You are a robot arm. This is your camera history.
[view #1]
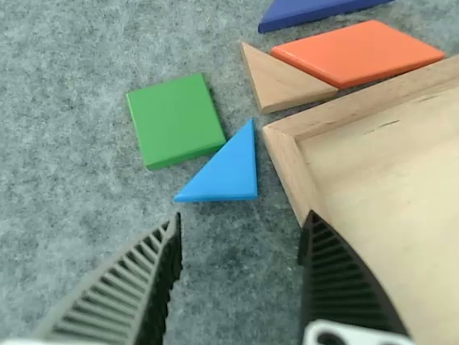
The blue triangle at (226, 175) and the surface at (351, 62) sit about 7.3 cm from each other.
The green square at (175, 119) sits 14.0 cm from the camera.
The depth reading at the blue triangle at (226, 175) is 13.1 cm.
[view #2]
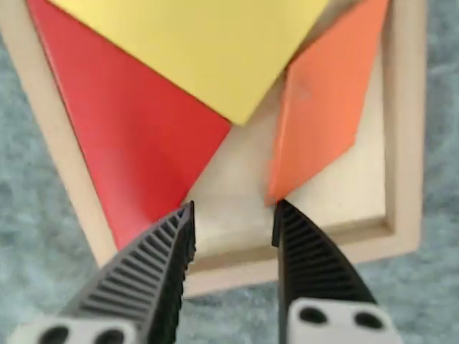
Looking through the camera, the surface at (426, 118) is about 11.5 cm away.
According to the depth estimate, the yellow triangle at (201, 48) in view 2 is 9.1 cm from the camera.
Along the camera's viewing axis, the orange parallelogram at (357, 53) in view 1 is 15.6 cm out.
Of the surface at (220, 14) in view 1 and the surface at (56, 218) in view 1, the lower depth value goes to the surface at (56, 218) in view 1.
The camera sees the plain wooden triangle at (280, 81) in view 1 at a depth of 15.0 cm.
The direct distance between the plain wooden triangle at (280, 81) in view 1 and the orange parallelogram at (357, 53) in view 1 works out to 3.5 cm.
